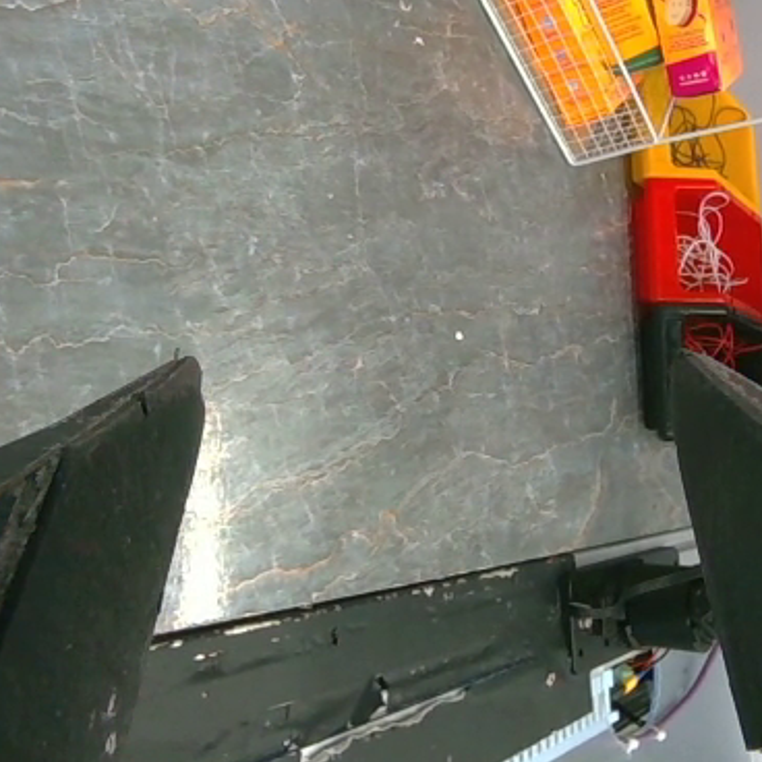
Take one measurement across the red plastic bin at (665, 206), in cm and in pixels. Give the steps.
Real size: about 12.2 cm
Edges: (701, 179), (701, 303)
Size in the image = 303 - 179 = 124 px
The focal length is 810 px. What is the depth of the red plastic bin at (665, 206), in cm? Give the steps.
Distance = focal length * real size / size in the image = 810 * 12.2 / 124 = 79.7 cm
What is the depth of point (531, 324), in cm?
61.3
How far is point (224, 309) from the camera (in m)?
0.392
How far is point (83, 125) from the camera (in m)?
0.348
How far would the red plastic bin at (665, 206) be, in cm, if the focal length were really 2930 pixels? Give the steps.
Distance = focal length * real size / size in the image = 2930 * 12.2 / 124 = 288.3 cm
